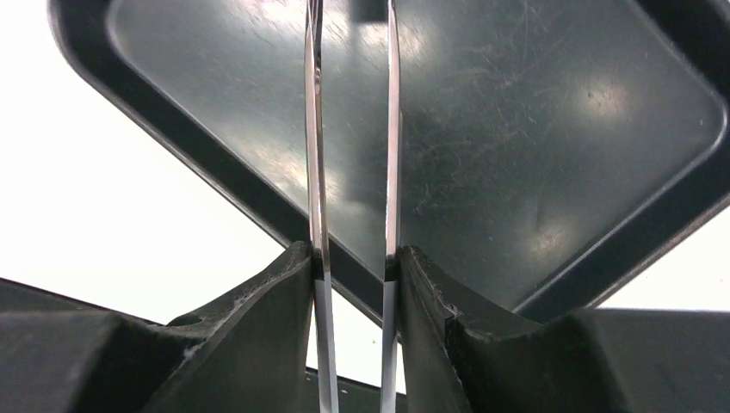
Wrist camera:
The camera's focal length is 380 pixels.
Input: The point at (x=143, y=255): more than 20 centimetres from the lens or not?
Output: Yes.
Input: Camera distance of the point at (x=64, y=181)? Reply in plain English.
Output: Roughly 25.2 centimetres from the viewpoint.
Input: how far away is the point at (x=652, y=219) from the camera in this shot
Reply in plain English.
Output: The depth is 21.7 centimetres.
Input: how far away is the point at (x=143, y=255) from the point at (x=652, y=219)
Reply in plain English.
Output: About 33.0 centimetres.
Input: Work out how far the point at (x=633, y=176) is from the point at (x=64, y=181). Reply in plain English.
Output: Best guess: 36.5 centimetres.
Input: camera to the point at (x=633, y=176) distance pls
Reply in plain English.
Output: Roughly 21.9 centimetres from the viewpoint.
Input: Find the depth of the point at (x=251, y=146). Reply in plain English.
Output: Depth: 23.2 centimetres.
